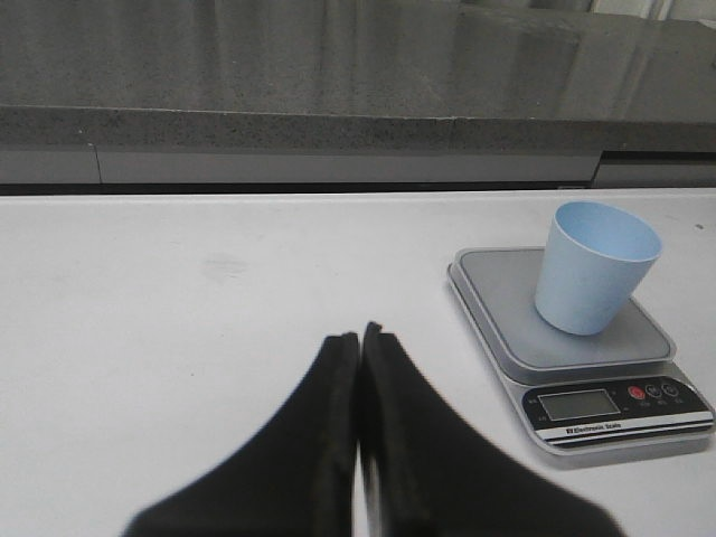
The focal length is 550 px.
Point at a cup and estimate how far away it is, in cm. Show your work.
Position in the image: (595, 284)
Edges: (574, 333), (616, 208)
Size in the image = √((616 - 574)² + (333 - 208)²) = 132 px
Actual size ≈ 10.2 cm
Depth = focal length × actual size / size in the image = 550 × 10.2 / 132 = 42.5 cm
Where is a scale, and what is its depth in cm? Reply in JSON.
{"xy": [608, 391], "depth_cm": 40.5}
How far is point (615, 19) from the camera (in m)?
1.13
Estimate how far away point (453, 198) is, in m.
0.66
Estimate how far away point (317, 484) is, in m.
0.06
